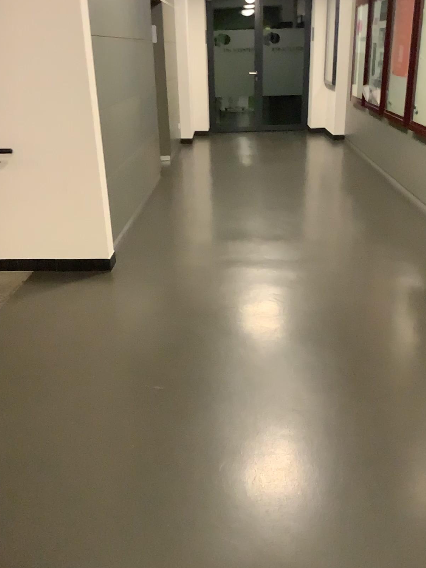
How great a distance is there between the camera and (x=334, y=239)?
4551mm

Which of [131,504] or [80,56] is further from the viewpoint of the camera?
[80,56]

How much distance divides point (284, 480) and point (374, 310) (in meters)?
1.55

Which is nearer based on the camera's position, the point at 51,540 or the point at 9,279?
the point at 51,540

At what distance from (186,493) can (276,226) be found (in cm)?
324

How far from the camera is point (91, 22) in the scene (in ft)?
13.0

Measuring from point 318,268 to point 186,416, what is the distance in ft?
6.23

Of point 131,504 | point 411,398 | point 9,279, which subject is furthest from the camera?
point 9,279

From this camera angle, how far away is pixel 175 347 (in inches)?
119

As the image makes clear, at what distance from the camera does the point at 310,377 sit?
271cm

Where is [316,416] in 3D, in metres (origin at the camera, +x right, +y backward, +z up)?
(0.44, -2.42, -0.57)

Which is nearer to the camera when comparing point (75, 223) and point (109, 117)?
point (75, 223)

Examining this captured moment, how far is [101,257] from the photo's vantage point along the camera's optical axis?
13.5 feet

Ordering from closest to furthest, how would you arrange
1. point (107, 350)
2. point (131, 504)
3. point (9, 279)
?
1. point (131, 504)
2. point (107, 350)
3. point (9, 279)

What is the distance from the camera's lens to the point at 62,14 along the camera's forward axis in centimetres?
346

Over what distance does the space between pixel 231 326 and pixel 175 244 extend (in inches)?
59.4

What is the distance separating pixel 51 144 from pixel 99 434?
7.25ft

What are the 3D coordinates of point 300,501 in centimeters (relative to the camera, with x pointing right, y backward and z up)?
(30, -197, -76)

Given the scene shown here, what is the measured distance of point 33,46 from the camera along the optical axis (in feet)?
11.6

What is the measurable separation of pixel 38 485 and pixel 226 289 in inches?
75.1

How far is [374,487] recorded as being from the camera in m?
2.01

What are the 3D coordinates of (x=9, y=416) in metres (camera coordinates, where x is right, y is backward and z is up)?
(-0.89, -2.49, -0.58)

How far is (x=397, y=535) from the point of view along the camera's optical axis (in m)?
1.82
